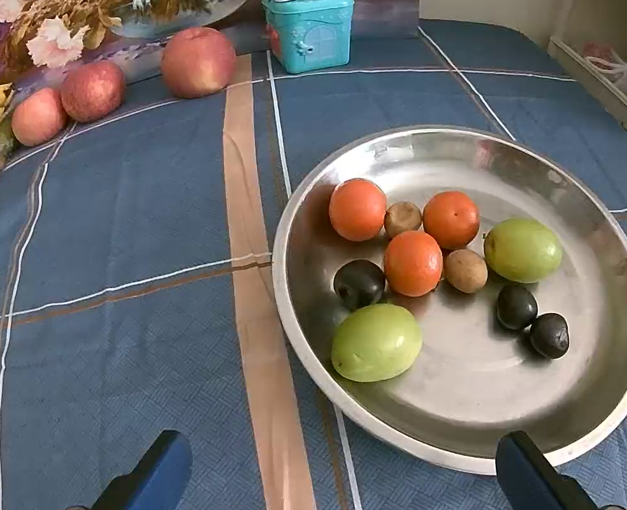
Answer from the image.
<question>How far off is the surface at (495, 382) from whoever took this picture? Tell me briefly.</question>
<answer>189 mm from the camera.</answer>
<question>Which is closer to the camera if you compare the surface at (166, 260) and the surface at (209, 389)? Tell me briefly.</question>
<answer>The surface at (209, 389) is the nearer one.</answer>
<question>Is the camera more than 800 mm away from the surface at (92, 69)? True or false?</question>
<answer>false</answer>
